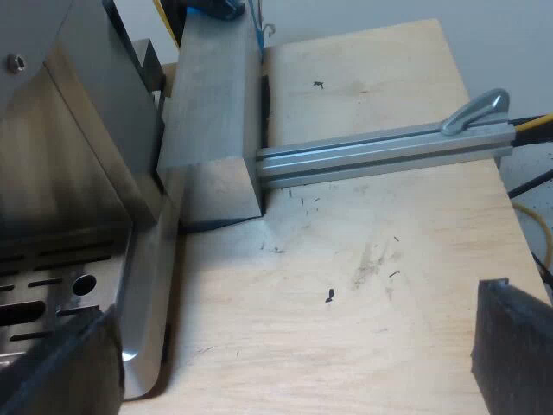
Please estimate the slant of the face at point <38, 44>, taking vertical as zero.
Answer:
4 degrees
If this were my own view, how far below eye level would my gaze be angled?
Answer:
46 degrees
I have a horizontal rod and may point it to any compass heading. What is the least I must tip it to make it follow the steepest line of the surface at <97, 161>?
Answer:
88 degrees
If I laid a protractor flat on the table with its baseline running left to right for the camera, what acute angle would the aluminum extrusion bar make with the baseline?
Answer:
1 degree
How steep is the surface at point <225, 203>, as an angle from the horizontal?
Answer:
90 degrees
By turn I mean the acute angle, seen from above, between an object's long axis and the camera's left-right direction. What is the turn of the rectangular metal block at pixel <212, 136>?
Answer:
89 degrees
